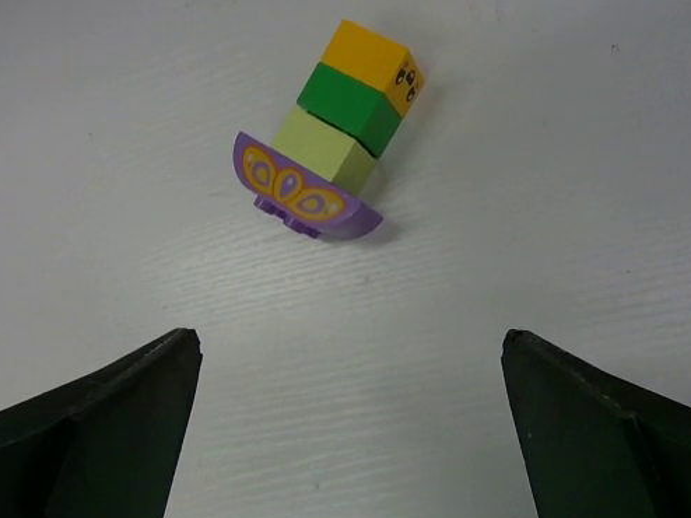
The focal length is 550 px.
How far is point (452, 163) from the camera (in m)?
0.23
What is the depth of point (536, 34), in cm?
22.4
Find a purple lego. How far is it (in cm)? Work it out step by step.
Pixel: (314, 207)
Endpoints: (234, 160), (361, 235)
Apparent size = √((361 - 234)² + (235 - 160)²) = 147 px
True size ≈ 6.0 cm
Distance = focal length × true size / apparent size = 550 × 6.0 / 147 = 22.4 cm
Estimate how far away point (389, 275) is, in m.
0.23
